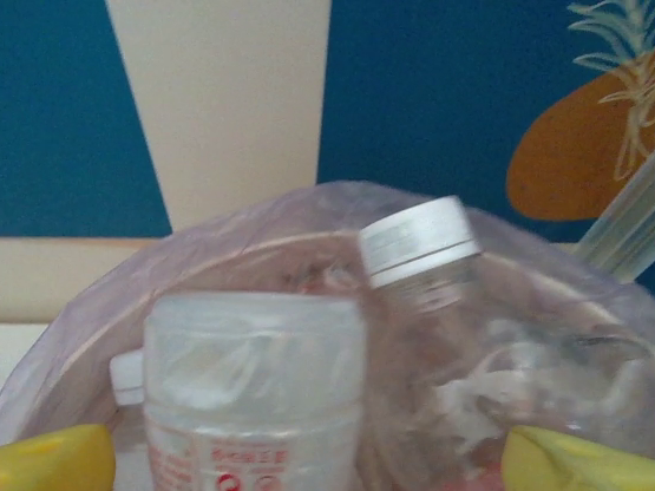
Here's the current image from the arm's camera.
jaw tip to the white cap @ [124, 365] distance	11 cm
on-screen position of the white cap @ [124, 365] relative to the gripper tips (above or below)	above
